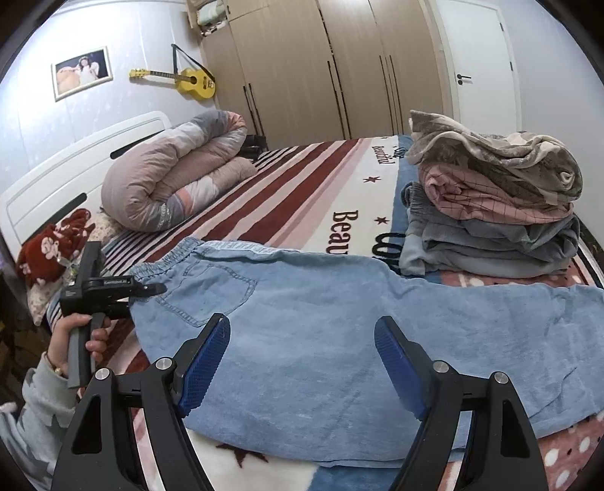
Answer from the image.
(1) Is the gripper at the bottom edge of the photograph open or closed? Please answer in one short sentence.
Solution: The gripper is open.
(2) The rolled quilt seen at (177, 177) and the surface at (264, 415): which is further from the camera?
Solution: Given the rolled quilt seen at (177, 177) and the surface at (264, 415), the farther one from the lens is the rolled quilt seen at (177, 177).
(3) depth of the surface at (306, 397)
(in cm) No need to be exact.
Solution: Looking through the camera, the surface at (306, 397) is about 16 centimetres away.
(4) Need depth of the surface at (178, 146) from the camera. (in cm) No need to be exact.
Solution: The depth of the surface at (178, 146) is 66 centimetres.
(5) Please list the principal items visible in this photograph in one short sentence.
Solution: The view includes a bed, garments, a bundled quilt, a small guitar, a framed picture, wardrobes, a door, and a hand holding a gripper device.
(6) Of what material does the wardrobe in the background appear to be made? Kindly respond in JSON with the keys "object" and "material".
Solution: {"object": "wardrobe", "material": "wood or wood-effect panels"}
(7) The surface at (372, 399) or the surface at (345, 283): which one is nearer the camera?
Solution: Of the surface at (345, 283) and the surface at (372, 399), the one nearer the lens is the surface at (372, 399).
